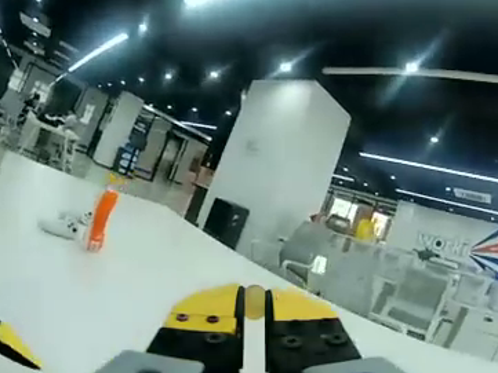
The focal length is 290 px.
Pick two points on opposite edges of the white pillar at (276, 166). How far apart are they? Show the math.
Actual size: about 145.7 cm
Edge pixels: (226, 147), (328, 187)
Apparent size = sqrt((328 - 226)^2 + (187 - 147)^2) = 110 px
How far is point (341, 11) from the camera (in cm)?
248.5
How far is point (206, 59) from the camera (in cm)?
436.4
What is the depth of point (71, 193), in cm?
118.4
